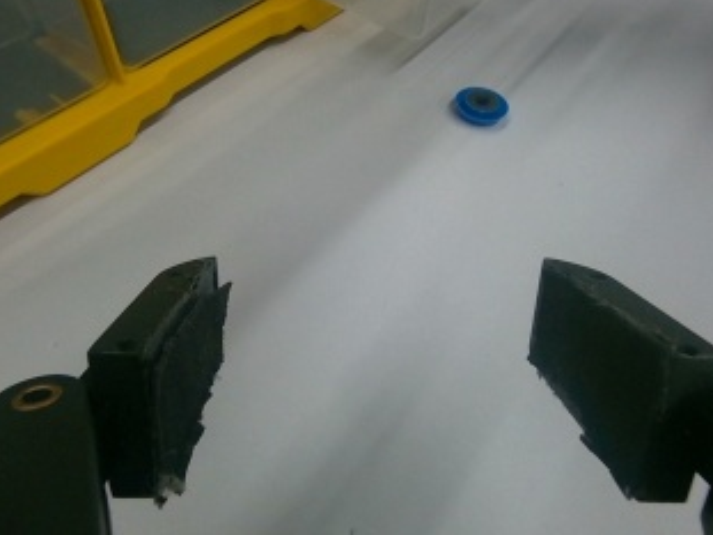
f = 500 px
Q1. Give me the width of the washer, please.
A) 13.1 cm
B) 3.1 cm
C) 27.1 cm
D) 6.3 cm
A1. B

Q2. I'd like the distance from the camera to the washer.
A) 12.7 cm
B) 27.6 cm
A2. B

